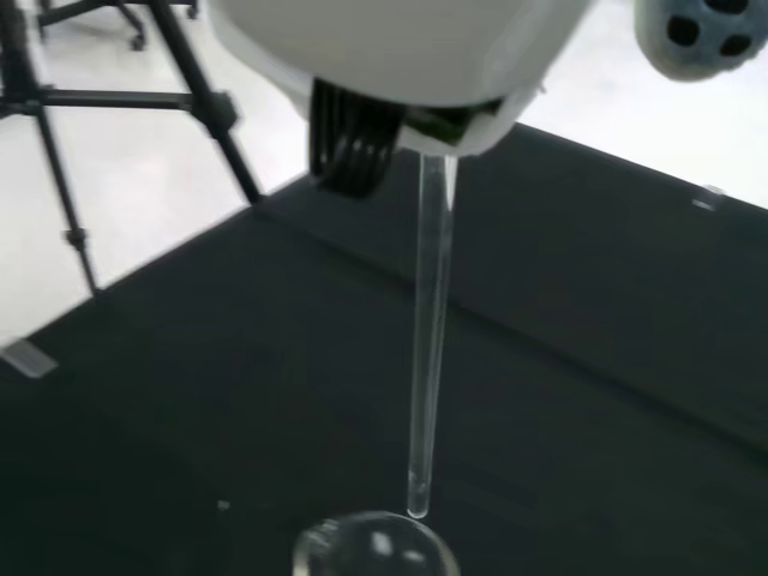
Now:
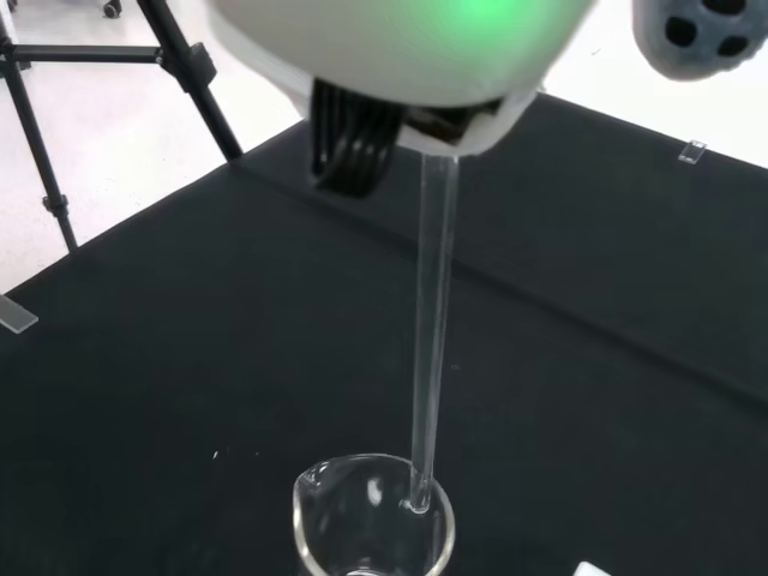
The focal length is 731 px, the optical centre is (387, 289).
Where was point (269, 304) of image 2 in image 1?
[282, 349]
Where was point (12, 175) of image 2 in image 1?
[37, 207]
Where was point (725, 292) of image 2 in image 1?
[738, 341]
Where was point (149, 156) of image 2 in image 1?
[171, 189]
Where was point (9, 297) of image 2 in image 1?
[28, 341]
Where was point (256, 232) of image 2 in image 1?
[270, 276]
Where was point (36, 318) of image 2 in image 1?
[55, 364]
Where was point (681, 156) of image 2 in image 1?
[694, 201]
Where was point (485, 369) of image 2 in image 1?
[495, 418]
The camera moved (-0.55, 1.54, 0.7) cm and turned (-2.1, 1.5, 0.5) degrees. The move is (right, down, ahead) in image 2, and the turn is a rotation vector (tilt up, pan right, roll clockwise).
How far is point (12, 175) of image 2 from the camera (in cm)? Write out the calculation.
Match in image 1: (37, 207)
Lens distortion: small
With the camera's turn undone = (37, 207) rotated by (2.1, -1.5, -0.5) degrees = (11, 182)
Parallax in y = 182 − 175 = 7 px, too small to triangulate
Depth ≈ 189.3 cm
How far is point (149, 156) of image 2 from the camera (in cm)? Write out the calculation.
Match in image 1: (171, 189)
Lens distortion: small
With the camera's turn undone = (171, 189) rotated by (2.1, -1.5, -0.5) degrees = (148, 163)
Parallax in y = 163 − 156 = 7 px, too small to triangulate
Depth ≈ 201.8 cm
